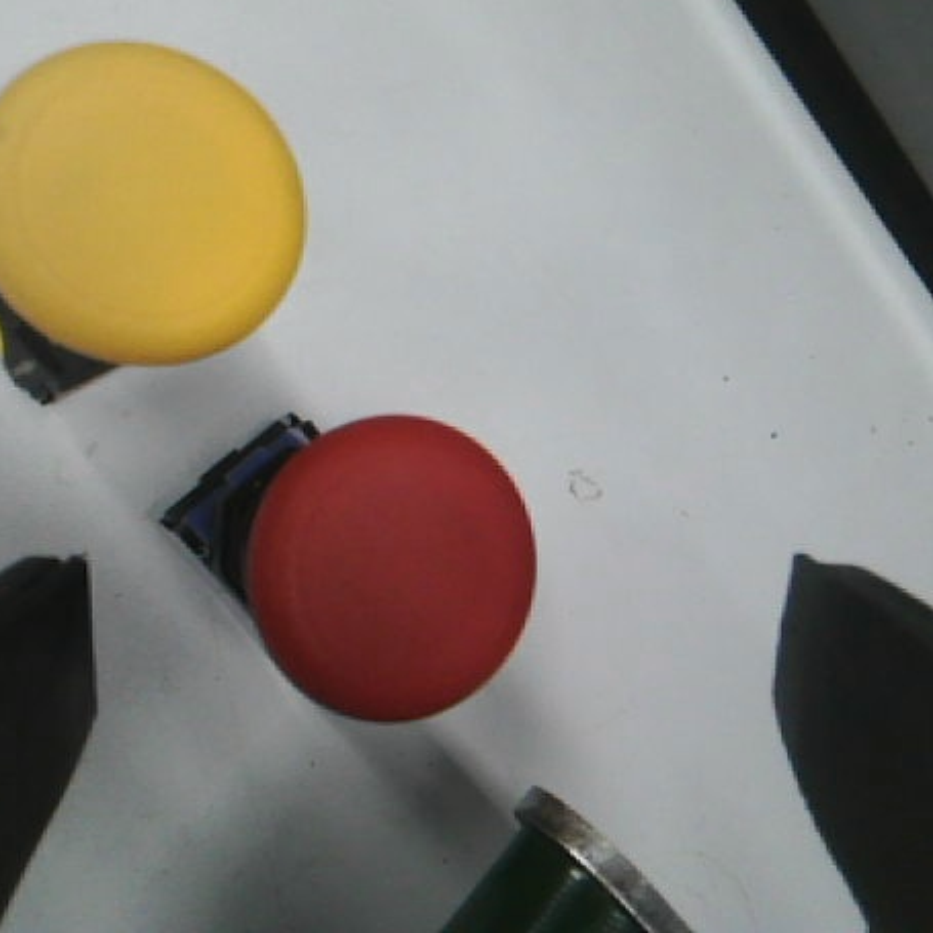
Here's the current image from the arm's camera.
Input: Grasp planning: width of the red button seen at [390, 554]? [millimeters] A rough figure will do.
Output: Approx. 38 mm.
Input: how far away is the yellow button seen at [136, 220] from the camera in this shot
[millimeters] A rough figure will do.
Output: Approx. 116 mm.
Input: What is the direct line distance between the yellow button seen at [136, 220] and the red button seen at [390, 554]? [millimeters] A rough figure will do.
Output: Approx. 50 mm.
